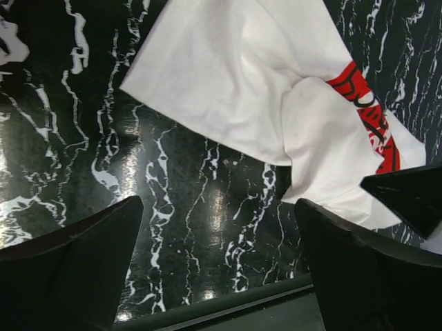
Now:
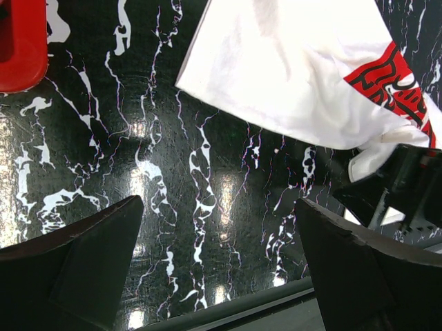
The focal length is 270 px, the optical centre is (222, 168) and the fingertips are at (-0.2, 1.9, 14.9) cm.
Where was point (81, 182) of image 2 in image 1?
[37, 190]
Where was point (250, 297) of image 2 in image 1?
[209, 302]
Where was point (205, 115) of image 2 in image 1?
[162, 129]
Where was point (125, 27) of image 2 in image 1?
[82, 48]
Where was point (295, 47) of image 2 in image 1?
[247, 63]
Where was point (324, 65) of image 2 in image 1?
[277, 82]
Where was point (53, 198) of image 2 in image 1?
[9, 205]
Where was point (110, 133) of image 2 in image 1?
[67, 145]
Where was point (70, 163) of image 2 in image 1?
[26, 172]
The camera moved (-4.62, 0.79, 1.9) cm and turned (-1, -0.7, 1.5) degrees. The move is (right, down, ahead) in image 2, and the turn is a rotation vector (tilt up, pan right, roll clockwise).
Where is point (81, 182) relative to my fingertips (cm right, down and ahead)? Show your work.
In image 1: (37, 190)
Lens distortion: small
Without the rotation = (37, 190) rotated by (1, 0.7, -1.5) degrees = (43, 190)
Parallax in x = 43 − 81 = -38 px
Pixels from centre = 43 − 222 = -179 px
Depth = (focal length × move right − pixels from centre × move ahead) ÷ parallax = (270 × (-4.62) − (-179) × 1.9) ÷ (-38) = (-1247.4 − (-340.1)) ÷ (-38) = -907.3 ÷ (-38) = 23.9 cm
Right of the camera = (x − centre x) × depth ÷ focal length = (81 − 222) × 23.9 ÷ 270 = -12.5 cm
Down from the camera = (y − centre y) × depth ÷ focal length = (182 − 168) × 23.9 ÷ 270 = 1.2 cm
Offset = (right, down, depth) − fingertips = (-12.5, 1.2, 23.9) − (-0.2, 1.9, 14.9) = (-12.3, -0.7, 9.0) cm
Between the fingers? no
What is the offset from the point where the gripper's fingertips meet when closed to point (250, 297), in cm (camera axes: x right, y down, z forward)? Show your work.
In image 1: (209, 302)
Lens distortion: small
Without the rotation = (209, 302) rotated by (1, 0.7, -1.5) degrees = (216, 296)
Parallax in x = 216 − 250 = -34 px
Pixels from centre = 216 − 222 = -6 px
Depth = (focal length × move right − pixels from centre × move ahead) ÷ parallax = (270 × (-4.62) − (-6) × 1.9) ÷ (-34) = (-1247.4 − (-11.4)) ÷ (-34) = -1236 ÷ (-34) = 36.4 cm
Right of the camera ≈ 3.9 cm
Down from the camera ≈ 17.7 cm
Offset = (right, down, depth) − fingertips = (3.9, 17.7, 36.4) − (-0.2, 1.9, 14.9) = (4.1, 15.8, 21.5) cm
Between the fingers? no
